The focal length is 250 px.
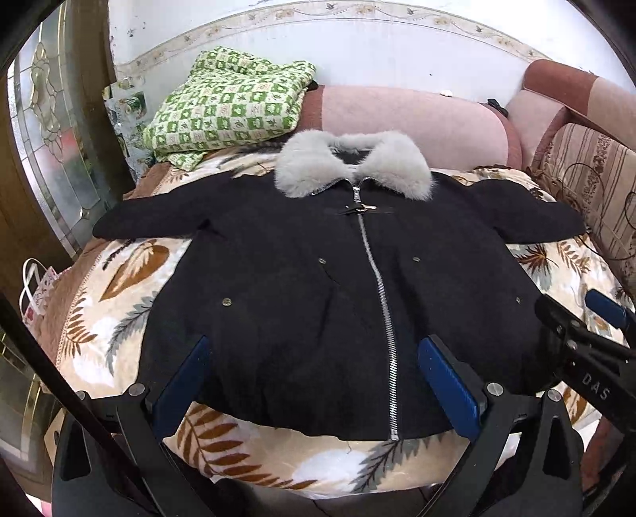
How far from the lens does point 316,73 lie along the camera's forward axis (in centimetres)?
71.6

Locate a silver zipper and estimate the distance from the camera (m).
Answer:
(383, 301), 0.277 m

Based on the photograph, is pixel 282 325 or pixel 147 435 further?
pixel 282 325

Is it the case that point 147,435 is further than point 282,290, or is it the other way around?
point 282,290

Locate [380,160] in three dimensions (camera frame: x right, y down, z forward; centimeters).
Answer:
(13.2, -21.7, 46.1)

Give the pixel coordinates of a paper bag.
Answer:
(37, 294)

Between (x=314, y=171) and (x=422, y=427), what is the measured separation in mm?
451

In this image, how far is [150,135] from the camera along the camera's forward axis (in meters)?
0.579

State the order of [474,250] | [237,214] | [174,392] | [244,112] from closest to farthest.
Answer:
[174,392]
[474,250]
[237,214]
[244,112]

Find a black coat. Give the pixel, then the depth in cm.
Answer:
(302,278), 29.1 cm

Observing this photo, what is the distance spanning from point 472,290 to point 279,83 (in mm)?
659

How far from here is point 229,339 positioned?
225 millimetres

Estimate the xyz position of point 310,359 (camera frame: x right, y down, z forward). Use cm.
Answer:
(-0.6, 8.6, 21.5)

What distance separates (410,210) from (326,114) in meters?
0.416

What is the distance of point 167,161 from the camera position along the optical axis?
649mm

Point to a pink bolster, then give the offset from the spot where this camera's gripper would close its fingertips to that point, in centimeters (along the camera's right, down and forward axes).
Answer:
[413,119], offset (28.5, -46.5, 45.5)

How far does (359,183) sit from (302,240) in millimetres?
212

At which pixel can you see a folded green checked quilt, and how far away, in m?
[226, 103], 0.523 m

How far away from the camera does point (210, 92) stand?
53.5cm

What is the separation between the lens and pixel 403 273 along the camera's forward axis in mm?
297

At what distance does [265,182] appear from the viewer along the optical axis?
0.505m

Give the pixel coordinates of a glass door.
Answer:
(51, 131)

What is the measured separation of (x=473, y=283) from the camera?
263mm
